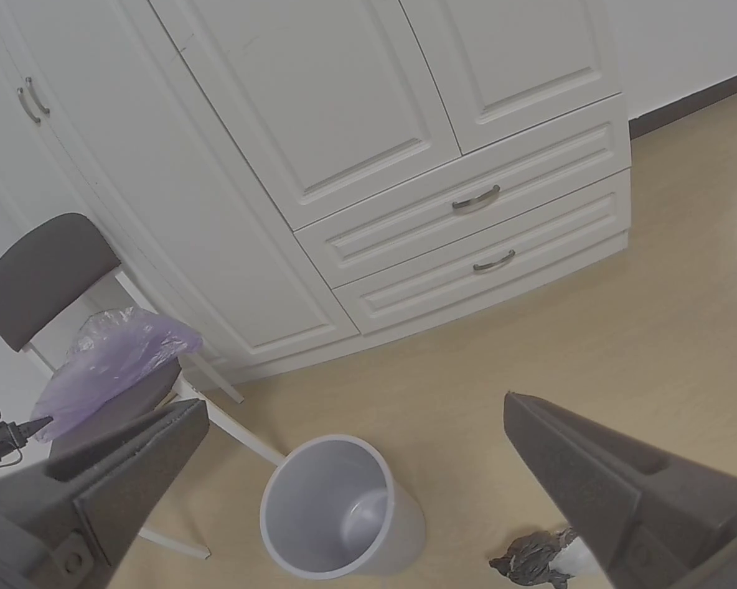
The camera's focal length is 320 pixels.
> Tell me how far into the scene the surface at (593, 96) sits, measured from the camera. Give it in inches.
Close to 20.1 inches.
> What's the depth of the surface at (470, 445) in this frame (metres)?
0.652 metres from the camera.
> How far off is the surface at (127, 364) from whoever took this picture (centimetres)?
About 48.5 centimetres from the camera.
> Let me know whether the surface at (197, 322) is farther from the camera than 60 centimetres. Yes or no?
Yes.
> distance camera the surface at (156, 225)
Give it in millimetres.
It's 671 millimetres away.
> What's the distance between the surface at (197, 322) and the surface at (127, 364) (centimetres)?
About 40.8 centimetres apart.
